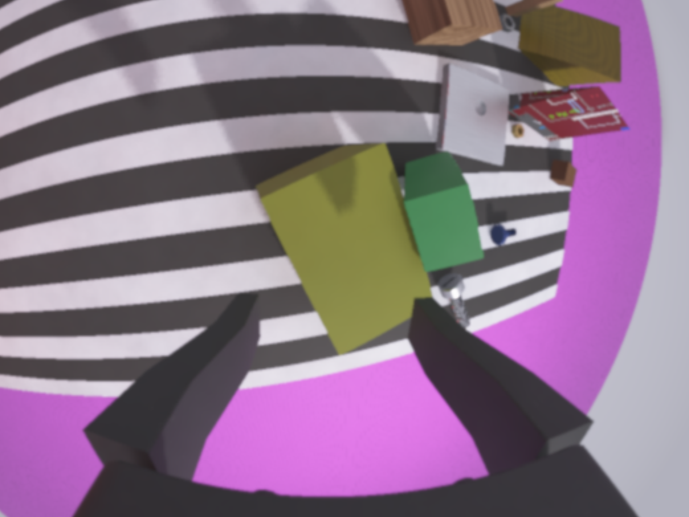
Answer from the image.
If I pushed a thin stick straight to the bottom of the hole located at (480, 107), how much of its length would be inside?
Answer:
about 0.005 m
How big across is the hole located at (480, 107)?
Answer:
about 0.014 m
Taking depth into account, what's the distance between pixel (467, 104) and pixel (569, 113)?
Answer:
about 0.101 m
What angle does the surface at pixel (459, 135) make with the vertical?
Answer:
about 90 degrees
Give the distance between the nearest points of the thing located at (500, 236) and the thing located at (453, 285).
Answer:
about 0.049 m
